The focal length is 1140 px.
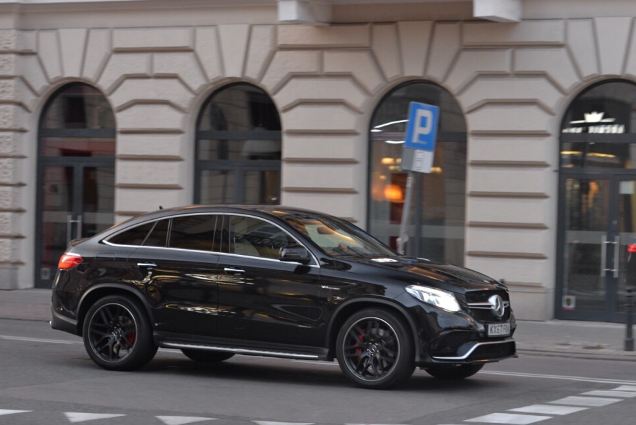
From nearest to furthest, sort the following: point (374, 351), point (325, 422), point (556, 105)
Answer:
point (325, 422)
point (374, 351)
point (556, 105)

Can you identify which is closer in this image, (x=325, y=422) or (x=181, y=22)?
(x=325, y=422)

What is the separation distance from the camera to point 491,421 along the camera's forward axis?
8.71 m

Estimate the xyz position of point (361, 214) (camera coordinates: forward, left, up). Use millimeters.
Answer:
(19109, -730, -39)

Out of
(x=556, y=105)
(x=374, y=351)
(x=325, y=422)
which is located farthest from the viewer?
(x=556, y=105)

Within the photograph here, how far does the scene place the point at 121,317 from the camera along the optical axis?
11.4 meters

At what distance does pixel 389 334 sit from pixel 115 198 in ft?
37.5

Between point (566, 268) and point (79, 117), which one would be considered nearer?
point (566, 268)

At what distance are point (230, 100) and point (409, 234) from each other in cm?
403

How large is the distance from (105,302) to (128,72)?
9.80 m

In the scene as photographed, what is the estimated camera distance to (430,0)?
59.8 ft

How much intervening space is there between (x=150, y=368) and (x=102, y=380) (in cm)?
104

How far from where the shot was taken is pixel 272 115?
65.1 feet

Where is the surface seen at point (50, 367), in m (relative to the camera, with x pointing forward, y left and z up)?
(11.70, 2.76, -1.59)

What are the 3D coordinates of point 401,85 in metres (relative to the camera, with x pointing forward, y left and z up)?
(18.91, -1.38, 2.09)

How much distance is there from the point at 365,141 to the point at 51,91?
627cm

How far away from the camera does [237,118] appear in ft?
66.1

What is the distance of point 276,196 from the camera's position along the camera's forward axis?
65.1 ft

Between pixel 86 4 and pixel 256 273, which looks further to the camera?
pixel 86 4

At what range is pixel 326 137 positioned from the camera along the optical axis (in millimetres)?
19092

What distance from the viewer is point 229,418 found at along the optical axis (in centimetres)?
881

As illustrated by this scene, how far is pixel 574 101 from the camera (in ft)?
58.6

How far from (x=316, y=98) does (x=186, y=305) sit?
28.4 feet
